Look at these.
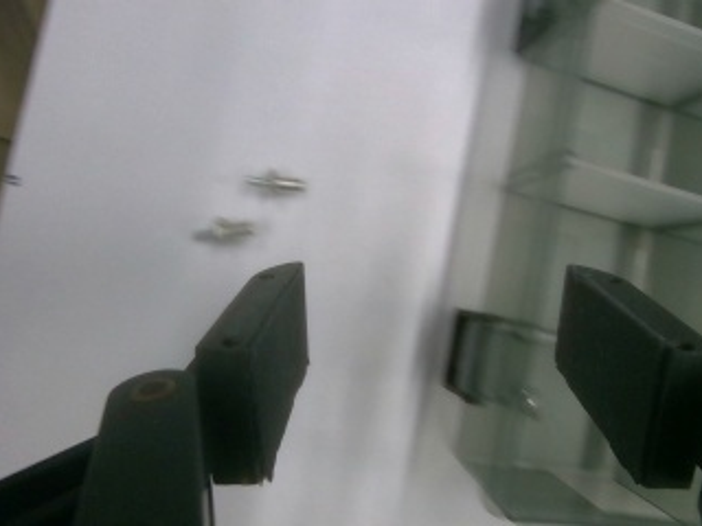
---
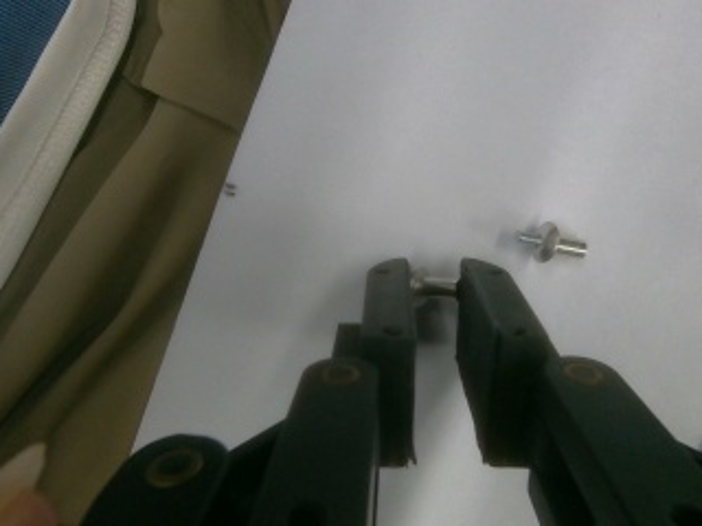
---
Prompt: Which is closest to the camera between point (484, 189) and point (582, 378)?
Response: point (582, 378)

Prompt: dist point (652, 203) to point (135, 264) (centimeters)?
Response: approximately 14.4 cm

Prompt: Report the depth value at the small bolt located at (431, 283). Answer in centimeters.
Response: approximately 9.8 cm

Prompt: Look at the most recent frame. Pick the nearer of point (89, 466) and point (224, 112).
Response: point (224, 112)

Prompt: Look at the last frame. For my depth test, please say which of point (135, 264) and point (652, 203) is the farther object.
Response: point (135, 264)

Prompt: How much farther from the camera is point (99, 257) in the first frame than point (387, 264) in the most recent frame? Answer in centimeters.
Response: 3.6 cm

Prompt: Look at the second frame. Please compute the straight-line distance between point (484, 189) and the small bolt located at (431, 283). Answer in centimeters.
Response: approximately 2.6 cm

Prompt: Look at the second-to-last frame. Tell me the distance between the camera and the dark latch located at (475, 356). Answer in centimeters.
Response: approximately 13.3 cm

